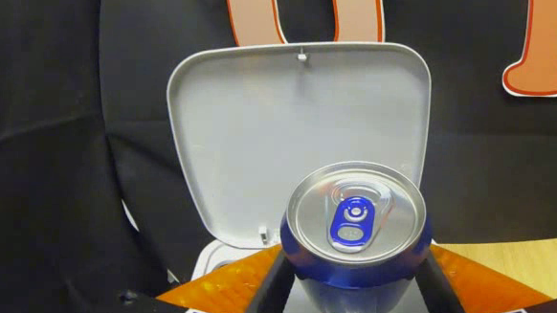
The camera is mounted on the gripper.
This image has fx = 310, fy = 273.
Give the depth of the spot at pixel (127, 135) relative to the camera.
68.1 cm
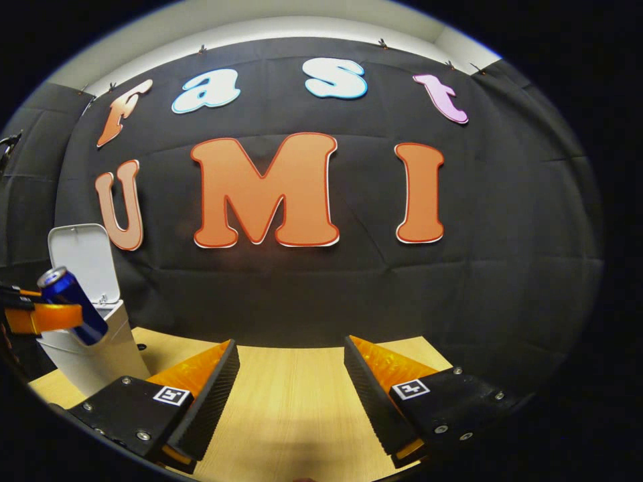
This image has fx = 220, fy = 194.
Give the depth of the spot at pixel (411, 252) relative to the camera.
53.1 cm
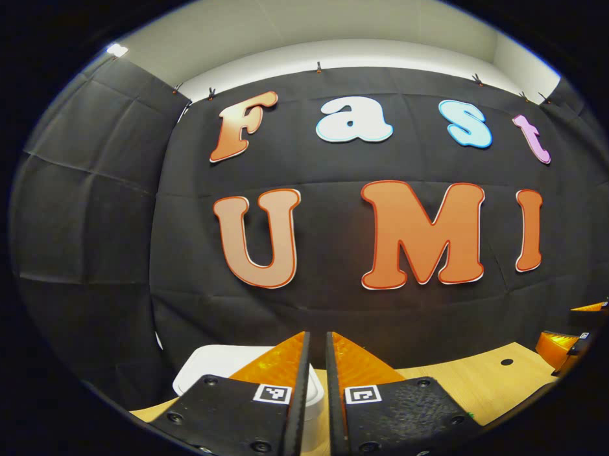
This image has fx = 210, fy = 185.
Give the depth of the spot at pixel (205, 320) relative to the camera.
63.6 cm
